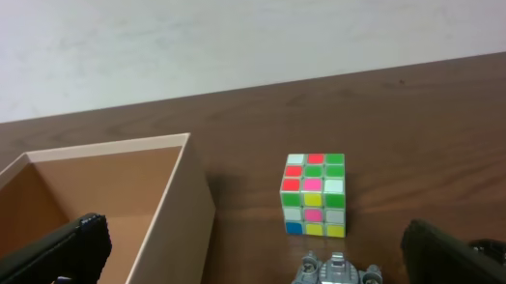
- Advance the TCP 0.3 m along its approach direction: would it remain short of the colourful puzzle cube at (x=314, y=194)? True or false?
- False
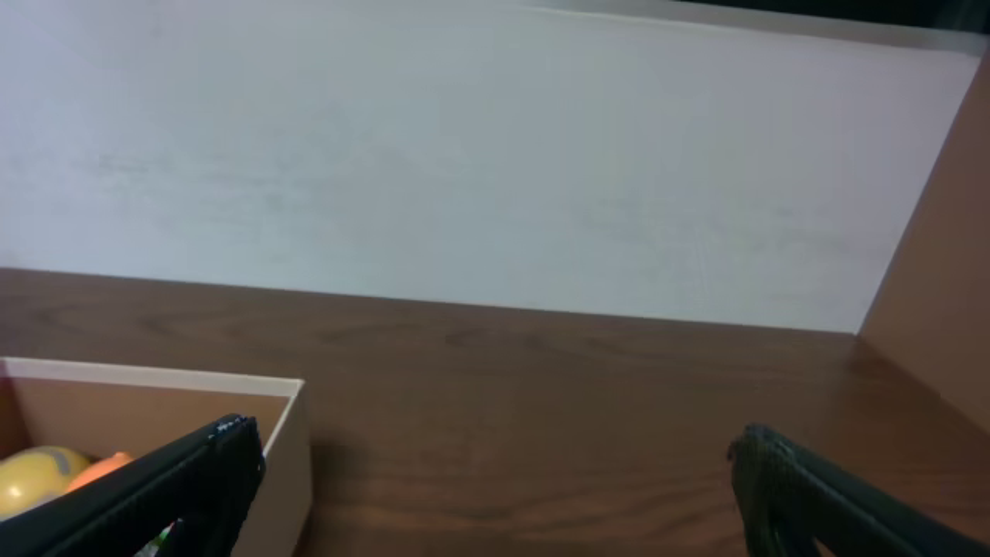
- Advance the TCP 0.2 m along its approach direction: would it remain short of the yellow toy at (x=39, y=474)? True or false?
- False
